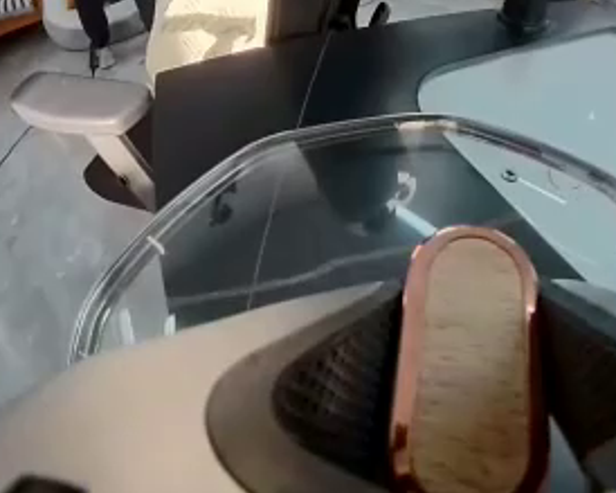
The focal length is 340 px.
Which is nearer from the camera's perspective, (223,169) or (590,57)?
(223,169)

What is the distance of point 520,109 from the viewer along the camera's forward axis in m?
0.225

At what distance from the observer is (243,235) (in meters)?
0.194

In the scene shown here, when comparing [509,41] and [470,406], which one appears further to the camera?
[509,41]

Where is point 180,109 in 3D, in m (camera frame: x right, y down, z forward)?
(-0.100, -0.093, 0.257)

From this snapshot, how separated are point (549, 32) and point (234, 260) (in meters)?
0.401

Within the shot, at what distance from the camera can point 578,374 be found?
7.6 cm

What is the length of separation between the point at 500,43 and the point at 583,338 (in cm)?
32.7

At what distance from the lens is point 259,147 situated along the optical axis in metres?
0.222

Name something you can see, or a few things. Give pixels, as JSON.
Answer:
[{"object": "clear glass", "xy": [293, 196]}]

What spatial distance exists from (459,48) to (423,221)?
0.213m

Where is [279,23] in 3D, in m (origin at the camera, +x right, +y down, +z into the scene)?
(-0.043, -0.207, 0.298)

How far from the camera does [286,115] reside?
0.240m

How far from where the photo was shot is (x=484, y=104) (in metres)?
0.232

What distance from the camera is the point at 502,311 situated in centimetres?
9.8

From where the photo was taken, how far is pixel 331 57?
0.278 meters

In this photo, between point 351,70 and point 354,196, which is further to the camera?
point 351,70

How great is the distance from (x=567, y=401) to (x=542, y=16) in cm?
40.0
